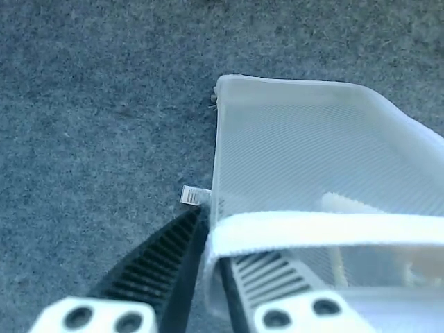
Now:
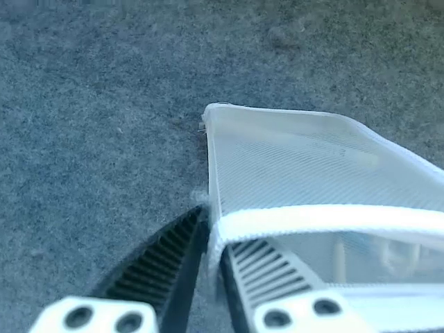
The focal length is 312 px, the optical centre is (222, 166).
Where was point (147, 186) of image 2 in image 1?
[110, 185]
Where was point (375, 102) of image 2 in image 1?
[329, 33]
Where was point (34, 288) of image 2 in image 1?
[29, 313]
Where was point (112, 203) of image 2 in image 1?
[80, 212]
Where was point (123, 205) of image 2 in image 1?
[91, 211]
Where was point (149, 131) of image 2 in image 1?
[97, 128]
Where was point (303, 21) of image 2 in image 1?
out of view
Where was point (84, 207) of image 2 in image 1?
[53, 222]
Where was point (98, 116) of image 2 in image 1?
[41, 126]
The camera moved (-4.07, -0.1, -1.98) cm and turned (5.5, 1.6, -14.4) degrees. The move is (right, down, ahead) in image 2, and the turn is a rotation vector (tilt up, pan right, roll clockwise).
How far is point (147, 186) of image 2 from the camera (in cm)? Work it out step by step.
In image 1: (110, 185)
Lens distortion: small
Without the rotation = (110, 185) rotated by (-5.5, -1.6, 14.4) degrees = (94, 185)
Shift in x = 94 - 147 = -53 px
Pixels from centre = 94 - 222 = -128 px
Depth = (focal length * move right - pixels from centre * move ahead) / shift = (312 * (-4.07) - (-128) * (-1.98)) / (-53) = (-1269.84 - 253.44) / (-53) = -1523.28 / (-53) = 28.7 cm
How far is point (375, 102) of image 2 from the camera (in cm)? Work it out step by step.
In image 1: (329, 33)
Lens distortion: small
Without the rotation = (329, 33) rotated by (-5.5, -1.6, 14.4) degrees = (341, 96)
Shift in x = 341 - 375 = -34 px
Pixels from centre = 341 - 222 = 119 px
Depth = (focal length * move right - pixels from centre * move ahead) / shift = (312 * (-4.07) - 119 * (-1.98)) / (-34) = (-1269.84 - (-235.62)) / (-34) = -1034.22 / (-34) = 30.4 cm
